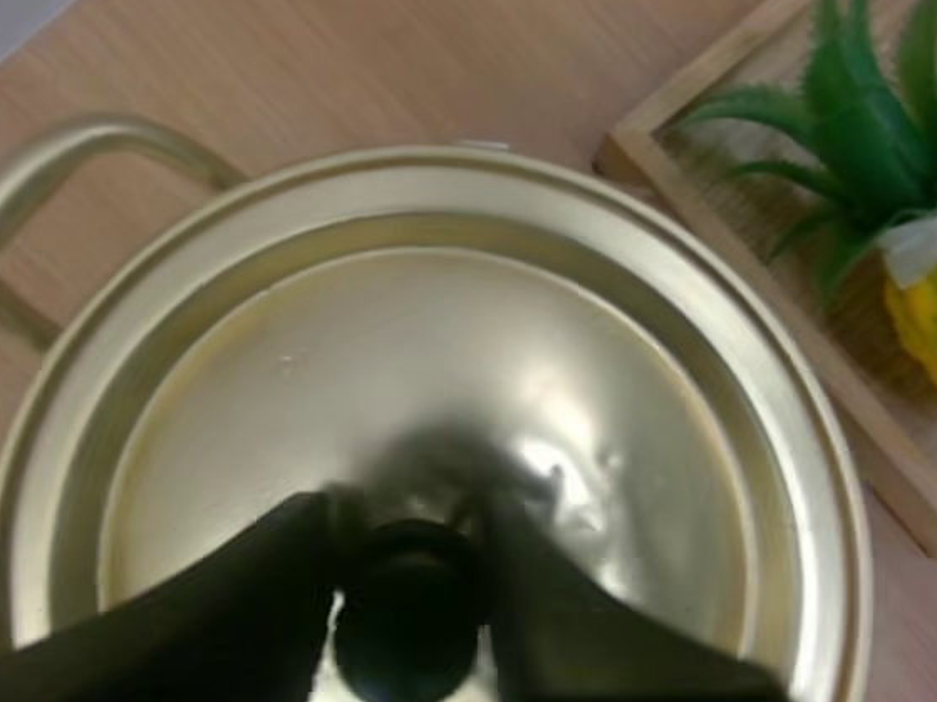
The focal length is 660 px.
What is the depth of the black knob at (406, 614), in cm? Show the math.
Actual span ≈ 2.3 cm
Edges: (344, 596), (476, 636)
Apparent span = √((476 − 344)² + (636 − 596)²) = 138 px
Distance = focal length × actual span / apparent span = 660 × 2.3 / 138 = 11.0 cm
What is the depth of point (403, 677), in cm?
11.0
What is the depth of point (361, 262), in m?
0.13
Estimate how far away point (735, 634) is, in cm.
12.8
